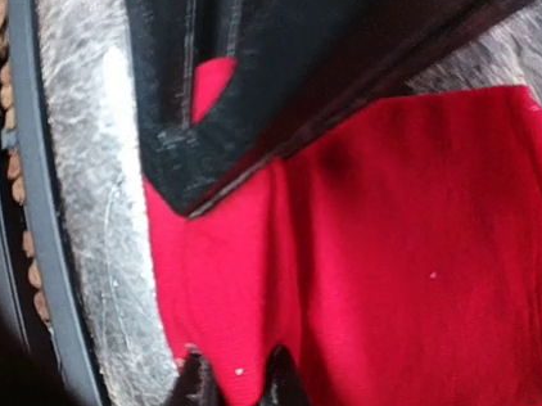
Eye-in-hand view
Work out how much farther the spot at 375,269 lies from the camera than the spot at 222,258 does. Use cm.
2.2 centimetres
Estimate depth: the spot at 3,339.
a. 10.0 centimetres
b. 43.3 centimetres
c. 20.8 centimetres
d. 89.9 centimetres
a
What's the depth of the spot at 398,332 in this frame?
a. 9.4 centimetres
b. 36.3 centimetres
c. 18.5 centimetres
a
How far apart, point to point, are the spot at 159,330 and the spot at 375,269?
a. 2.5 centimetres
b. 5.2 centimetres
c. 1.2 centimetres
b
Is the spot at 161,276 more distant from the camera than 4 centimetres?
a. No
b. Yes
b
Depth to the spot at 186,222, please.
a. 3.9 centimetres
b. 8.0 centimetres
c. 1.9 centimetres
b
